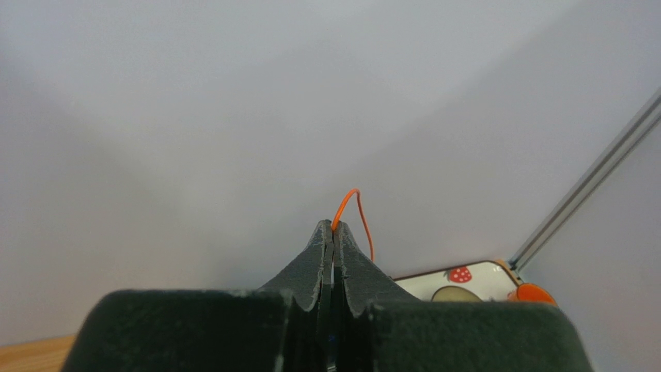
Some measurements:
### Report the depth value at the spot at pixel (92, 82). Roughly is fine. Use a full sentence.
The camera sees the spot at pixel (92, 82) at a depth of 13 inches.

### How far back from the lens is the spot at pixel (326, 209)? Roughly is fine. Use a full sentence.
The camera depth at the spot at pixel (326, 209) is 22 inches.

### Compute the norm of the vector from the spot at pixel (474, 22) to the spot at pixel (410, 269). Roughly is fine. Use a full sentence.
From the spot at pixel (474, 22) to the spot at pixel (410, 269) it is 21 inches.

### how far apart the spot at pixel (326, 209) and the spot at pixel (72, 19)
Roughly is fine. Use a full sentence.
Going straight from the spot at pixel (326, 209) to the spot at pixel (72, 19) covers 15 inches.

